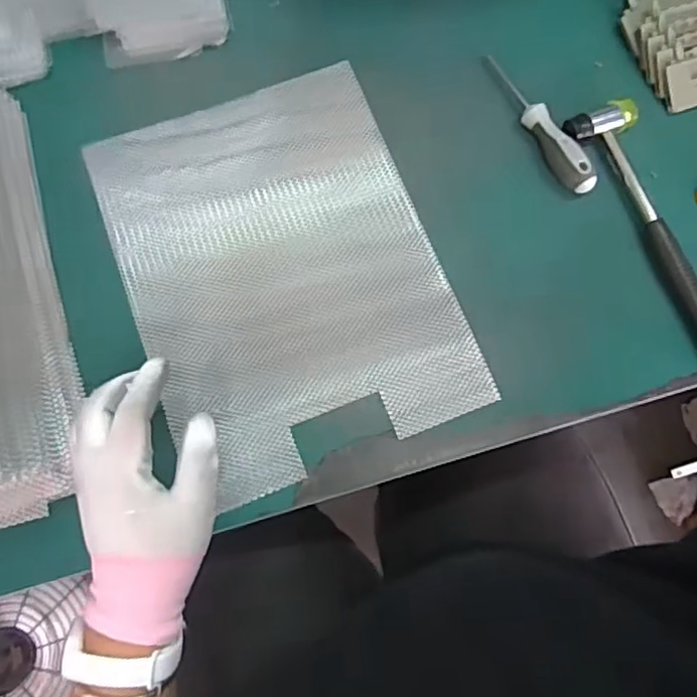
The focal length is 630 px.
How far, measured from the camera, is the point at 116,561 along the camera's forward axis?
379 mm

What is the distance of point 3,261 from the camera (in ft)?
1.449

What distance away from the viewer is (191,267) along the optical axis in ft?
1.691

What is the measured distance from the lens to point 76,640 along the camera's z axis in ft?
1.233

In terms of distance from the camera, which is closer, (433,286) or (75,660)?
(75,660)

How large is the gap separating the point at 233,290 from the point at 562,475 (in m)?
0.376

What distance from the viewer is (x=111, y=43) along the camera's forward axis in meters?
0.543

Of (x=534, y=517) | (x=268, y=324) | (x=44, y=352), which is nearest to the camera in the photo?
(x=44, y=352)

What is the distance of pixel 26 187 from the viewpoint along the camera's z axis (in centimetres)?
51.0

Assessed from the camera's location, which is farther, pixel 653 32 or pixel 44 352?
pixel 653 32

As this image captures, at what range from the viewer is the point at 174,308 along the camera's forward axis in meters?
0.501

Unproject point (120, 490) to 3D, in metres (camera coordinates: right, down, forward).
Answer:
(-0.134, 0.082, 0.373)

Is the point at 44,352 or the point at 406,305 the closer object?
the point at 44,352

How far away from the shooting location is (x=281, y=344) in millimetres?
510

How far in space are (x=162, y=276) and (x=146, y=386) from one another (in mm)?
149

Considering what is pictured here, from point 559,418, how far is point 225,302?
28.5 centimetres

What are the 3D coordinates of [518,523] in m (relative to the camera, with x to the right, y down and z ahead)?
(0.170, 0.174, 0.647)

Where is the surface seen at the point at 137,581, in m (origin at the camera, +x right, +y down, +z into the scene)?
(-0.124, 0.136, 0.377)

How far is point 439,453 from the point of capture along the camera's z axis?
1.653 feet

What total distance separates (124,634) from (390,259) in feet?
1.085

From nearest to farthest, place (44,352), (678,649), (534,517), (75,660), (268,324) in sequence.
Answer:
1. (678,649)
2. (75,660)
3. (44,352)
4. (268,324)
5. (534,517)

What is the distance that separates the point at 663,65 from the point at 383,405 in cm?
38.7

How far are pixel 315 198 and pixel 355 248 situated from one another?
0.186 ft
